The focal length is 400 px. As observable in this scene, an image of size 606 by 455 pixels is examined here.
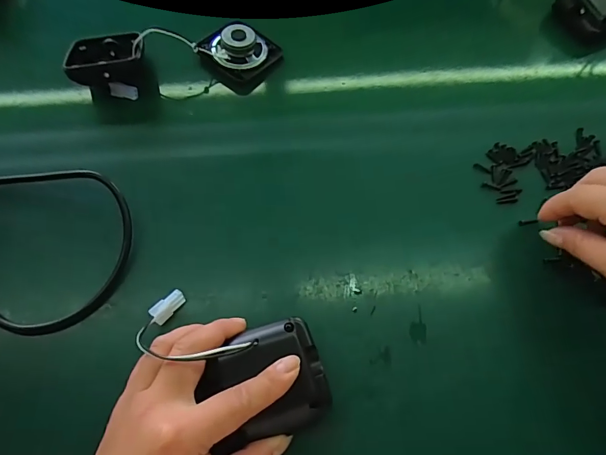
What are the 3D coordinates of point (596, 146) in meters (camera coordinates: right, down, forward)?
(0.268, -0.074, 0.366)

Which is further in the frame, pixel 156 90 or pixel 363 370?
pixel 156 90

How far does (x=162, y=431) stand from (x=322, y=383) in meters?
0.099

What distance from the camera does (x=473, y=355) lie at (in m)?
0.282

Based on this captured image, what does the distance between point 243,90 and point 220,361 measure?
0.268m

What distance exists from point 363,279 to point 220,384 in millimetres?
127

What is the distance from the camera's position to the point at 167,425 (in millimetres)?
200

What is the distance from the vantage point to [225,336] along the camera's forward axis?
0.255 metres

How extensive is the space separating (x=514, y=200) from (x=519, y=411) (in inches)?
6.45

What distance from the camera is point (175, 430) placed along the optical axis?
0.197 m

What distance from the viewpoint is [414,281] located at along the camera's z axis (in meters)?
0.304

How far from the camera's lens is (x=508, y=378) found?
0.915 ft

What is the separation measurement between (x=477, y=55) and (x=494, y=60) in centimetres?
3.4

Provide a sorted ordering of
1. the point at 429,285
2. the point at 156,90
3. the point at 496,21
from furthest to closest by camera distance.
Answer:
the point at 496,21 > the point at 156,90 > the point at 429,285

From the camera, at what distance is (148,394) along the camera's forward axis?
224mm

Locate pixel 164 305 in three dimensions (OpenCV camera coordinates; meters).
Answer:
(-0.096, 0.054, 0.277)

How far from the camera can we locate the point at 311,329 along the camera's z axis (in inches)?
11.16

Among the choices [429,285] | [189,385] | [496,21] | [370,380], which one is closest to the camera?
[189,385]

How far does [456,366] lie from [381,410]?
0.203ft

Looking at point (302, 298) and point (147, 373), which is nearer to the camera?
point (147, 373)

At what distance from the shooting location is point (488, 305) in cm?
29.7

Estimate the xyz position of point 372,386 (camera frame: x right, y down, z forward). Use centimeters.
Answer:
(4.7, 10.7, 27.1)

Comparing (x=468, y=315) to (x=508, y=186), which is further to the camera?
(x=508, y=186)
